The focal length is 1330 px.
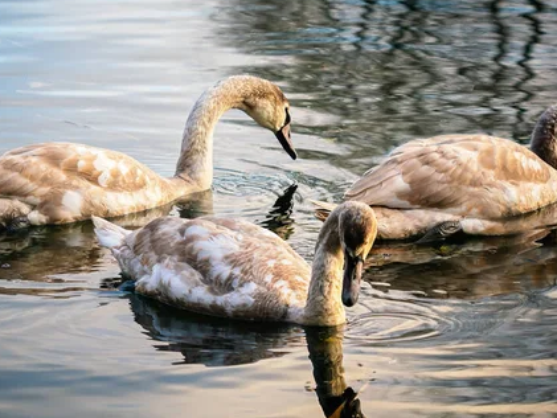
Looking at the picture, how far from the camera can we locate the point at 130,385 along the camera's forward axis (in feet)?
24.8

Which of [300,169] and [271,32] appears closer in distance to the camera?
[300,169]

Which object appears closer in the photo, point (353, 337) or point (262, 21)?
point (353, 337)

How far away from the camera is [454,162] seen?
1114cm

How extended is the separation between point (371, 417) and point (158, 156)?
6.62 metres

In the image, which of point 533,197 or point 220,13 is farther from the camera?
point 220,13

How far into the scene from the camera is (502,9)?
20.6 m

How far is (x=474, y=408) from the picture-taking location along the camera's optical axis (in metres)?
7.32

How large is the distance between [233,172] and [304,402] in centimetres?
589

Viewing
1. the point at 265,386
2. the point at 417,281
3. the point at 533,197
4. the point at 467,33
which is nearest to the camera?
the point at 265,386

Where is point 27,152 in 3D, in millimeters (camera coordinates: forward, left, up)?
(11239, 2131, 477)

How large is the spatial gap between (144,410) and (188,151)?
5664 mm

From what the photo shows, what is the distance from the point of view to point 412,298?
30.1ft

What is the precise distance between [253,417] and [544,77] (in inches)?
398

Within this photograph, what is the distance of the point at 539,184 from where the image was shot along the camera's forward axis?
1175 centimetres

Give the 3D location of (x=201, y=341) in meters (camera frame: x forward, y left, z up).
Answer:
(8.40, 0.48, -0.84)

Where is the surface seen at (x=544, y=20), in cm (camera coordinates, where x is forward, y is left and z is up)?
(1971, -392, 278)

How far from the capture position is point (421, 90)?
51.3ft

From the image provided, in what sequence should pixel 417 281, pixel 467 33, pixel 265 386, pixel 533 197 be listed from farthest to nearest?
pixel 467 33 > pixel 533 197 > pixel 417 281 > pixel 265 386

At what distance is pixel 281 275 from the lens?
891 cm

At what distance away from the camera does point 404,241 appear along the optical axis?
10.8m

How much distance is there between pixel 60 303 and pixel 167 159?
14.9 ft

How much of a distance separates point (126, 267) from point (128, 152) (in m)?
3.83
